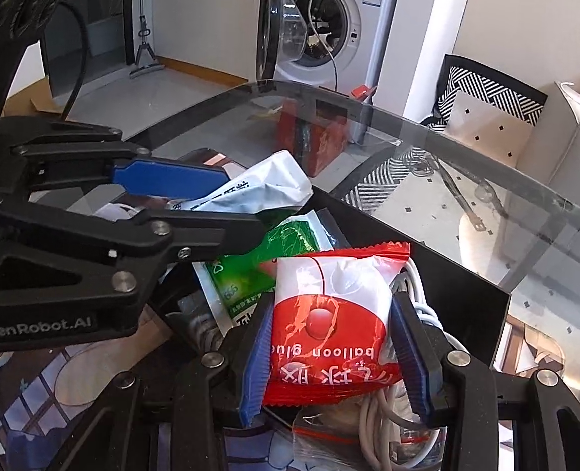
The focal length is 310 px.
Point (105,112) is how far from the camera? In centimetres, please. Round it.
Approx. 141 centimetres.
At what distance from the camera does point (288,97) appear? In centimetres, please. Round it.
Approx. 48 centimetres.
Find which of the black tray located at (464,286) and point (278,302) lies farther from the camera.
The black tray located at (464,286).
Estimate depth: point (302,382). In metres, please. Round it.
Approx. 0.10 metres.
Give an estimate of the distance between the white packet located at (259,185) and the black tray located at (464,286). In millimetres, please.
Approx. 124 millimetres.
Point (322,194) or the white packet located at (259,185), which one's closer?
The white packet located at (259,185).
